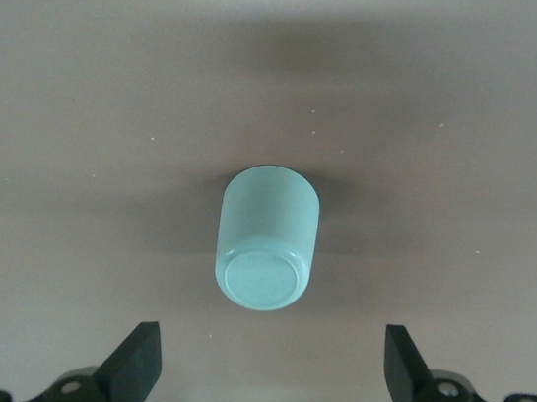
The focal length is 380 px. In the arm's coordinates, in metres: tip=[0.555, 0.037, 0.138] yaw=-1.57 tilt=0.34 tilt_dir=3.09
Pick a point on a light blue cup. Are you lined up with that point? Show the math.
Light blue cup: pixel (270, 212)
Spot straight below the gripper: (283, 254)
Error right in the picture ≈ -0.009 m
Error up in the picture ≈ 0.010 m
Picture right, in the arm's axes = (cos(yaw), sin(yaw)) = (cos(-1.57), sin(-1.57)) = (0.001, -1.000)
Picture up, in the arm's axes = (-sin(yaw), cos(yaw)) = (1.000, 0.001)
Move = error right * picture right + error up * picture up = -0.009 * (0.001, -1.000) + 0.010 * (1.000, 0.001) = (0.010, 0.009) m
Goal = tip + move = (0.555, 0.037) + (0.010, 0.009) = (0.565, 0.046) m
Length of the move = sqrt(0.010^2 + 0.009^2) = 0.013 m
Lined up (within 0.02 m)? 0.013 < 0.02, so yes
